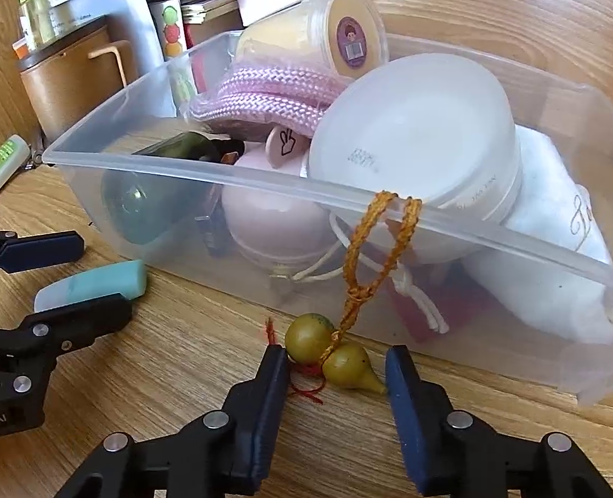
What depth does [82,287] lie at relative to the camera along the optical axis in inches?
5.64

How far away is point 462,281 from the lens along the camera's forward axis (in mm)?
78

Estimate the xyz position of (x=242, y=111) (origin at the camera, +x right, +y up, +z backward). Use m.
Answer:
(-0.025, 0.052, -0.120)

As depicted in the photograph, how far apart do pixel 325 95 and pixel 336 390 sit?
0.360 ft

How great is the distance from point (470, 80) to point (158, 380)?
0.158 metres

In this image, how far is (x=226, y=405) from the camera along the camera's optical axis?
0.083 metres

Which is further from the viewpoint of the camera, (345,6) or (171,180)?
(345,6)

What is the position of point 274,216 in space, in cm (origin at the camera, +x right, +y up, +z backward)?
(-0.8, 0.8, -8.7)

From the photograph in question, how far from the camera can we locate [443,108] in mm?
88

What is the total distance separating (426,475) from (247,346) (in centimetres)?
9.2

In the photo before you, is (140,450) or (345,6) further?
(345,6)

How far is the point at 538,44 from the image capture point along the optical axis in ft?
0.640

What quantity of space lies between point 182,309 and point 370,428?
0.097 meters

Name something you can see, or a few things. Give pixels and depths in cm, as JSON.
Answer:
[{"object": "tube", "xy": [93, 287], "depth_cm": 14.3}, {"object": "small gourd charm", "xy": [331, 347], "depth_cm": 11.4}]

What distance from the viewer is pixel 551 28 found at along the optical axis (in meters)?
0.178

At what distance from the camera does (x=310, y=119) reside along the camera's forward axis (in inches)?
4.59

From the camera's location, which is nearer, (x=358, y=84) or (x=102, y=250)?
(x=358, y=84)

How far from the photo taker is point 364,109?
100 mm
